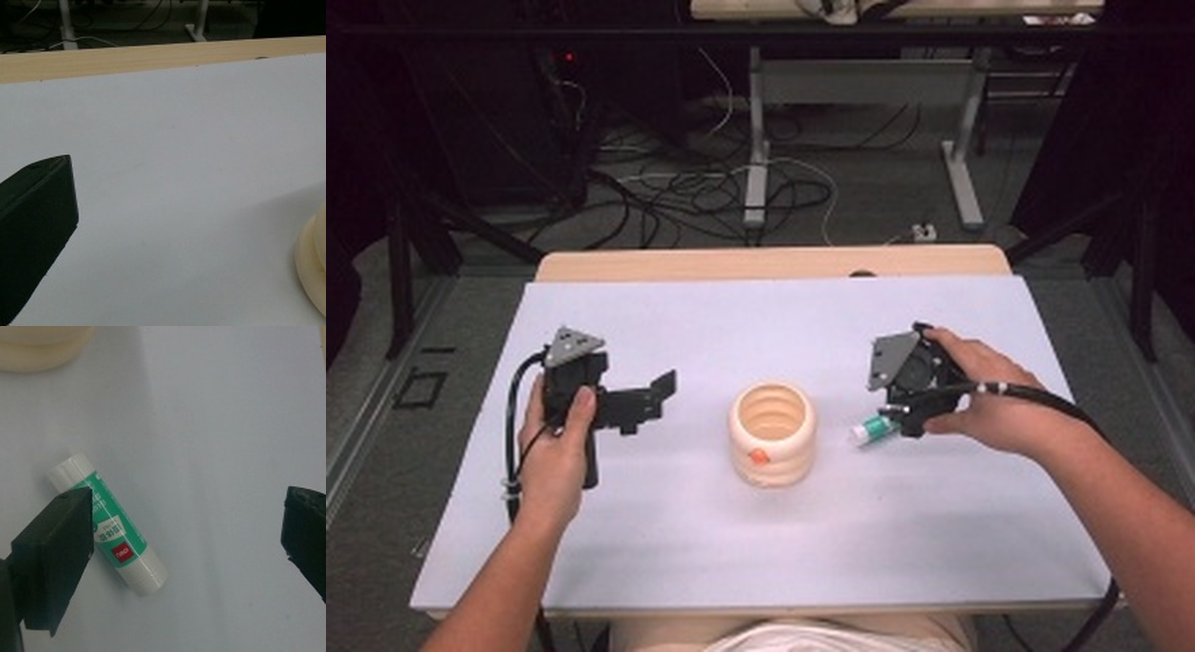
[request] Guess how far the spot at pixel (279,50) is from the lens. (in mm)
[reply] 514
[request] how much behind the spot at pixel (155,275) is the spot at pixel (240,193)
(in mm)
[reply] 53
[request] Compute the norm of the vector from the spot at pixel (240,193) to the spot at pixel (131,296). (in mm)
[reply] 131
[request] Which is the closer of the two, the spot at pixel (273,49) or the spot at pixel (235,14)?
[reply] spot at pixel (273,49)
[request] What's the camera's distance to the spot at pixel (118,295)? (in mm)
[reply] 208
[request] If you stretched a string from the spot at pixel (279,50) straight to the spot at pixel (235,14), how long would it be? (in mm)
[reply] 1802
